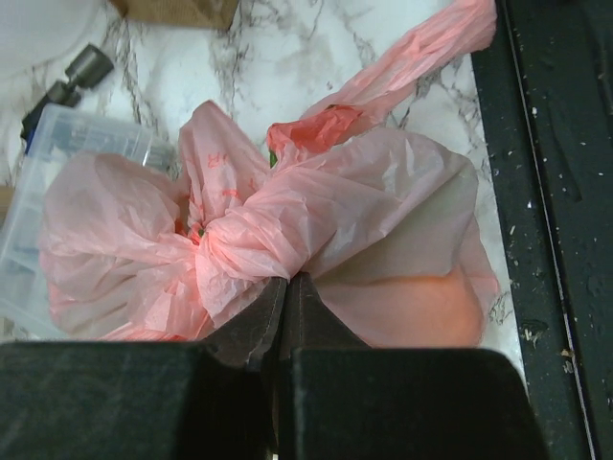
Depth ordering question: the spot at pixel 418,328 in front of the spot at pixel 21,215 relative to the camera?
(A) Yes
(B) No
A
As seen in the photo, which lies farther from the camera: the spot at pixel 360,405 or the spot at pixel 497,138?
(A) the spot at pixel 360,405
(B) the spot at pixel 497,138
B
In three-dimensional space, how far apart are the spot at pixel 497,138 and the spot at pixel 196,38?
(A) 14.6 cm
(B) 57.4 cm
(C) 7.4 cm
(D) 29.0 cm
D
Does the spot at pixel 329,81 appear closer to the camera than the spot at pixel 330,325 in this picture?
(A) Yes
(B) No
B
